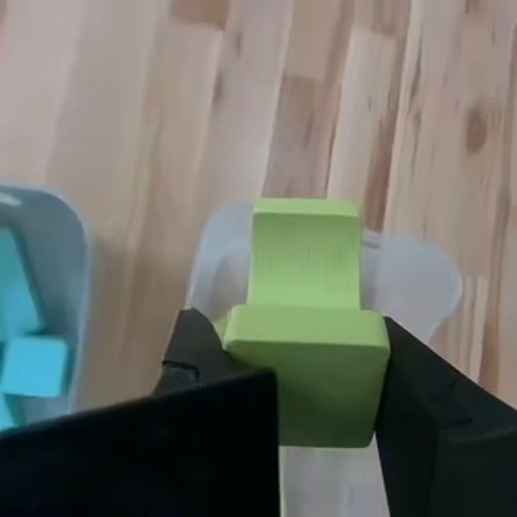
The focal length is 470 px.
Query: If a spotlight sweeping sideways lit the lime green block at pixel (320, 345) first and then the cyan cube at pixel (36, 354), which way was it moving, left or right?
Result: left
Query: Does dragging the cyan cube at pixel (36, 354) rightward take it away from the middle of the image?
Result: no
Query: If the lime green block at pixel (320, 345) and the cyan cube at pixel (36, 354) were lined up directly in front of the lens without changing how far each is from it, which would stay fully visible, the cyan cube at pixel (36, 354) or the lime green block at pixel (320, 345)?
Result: the lime green block
